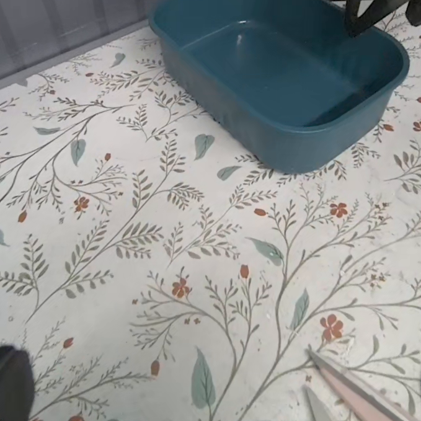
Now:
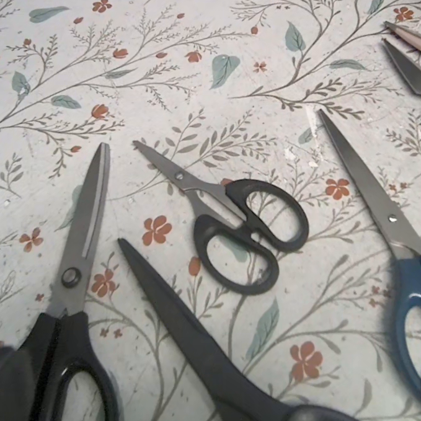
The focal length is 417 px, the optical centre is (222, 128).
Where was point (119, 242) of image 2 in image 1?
out of view
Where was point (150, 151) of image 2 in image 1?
out of view
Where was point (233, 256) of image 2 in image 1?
out of view
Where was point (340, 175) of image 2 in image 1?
out of view
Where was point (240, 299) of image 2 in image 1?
out of view
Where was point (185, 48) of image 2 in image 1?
[66, 410]
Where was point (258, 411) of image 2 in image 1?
out of view
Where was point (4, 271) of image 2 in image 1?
out of view
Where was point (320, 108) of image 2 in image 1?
out of view
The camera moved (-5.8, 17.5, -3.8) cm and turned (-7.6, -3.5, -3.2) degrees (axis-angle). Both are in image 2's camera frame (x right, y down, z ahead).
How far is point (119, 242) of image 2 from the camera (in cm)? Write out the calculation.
In image 1: out of view, so can't triangulate
Depth: about 21.9 cm
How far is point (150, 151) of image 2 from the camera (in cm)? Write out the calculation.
In image 1: out of view, so can't triangulate
Depth: about 25.7 cm
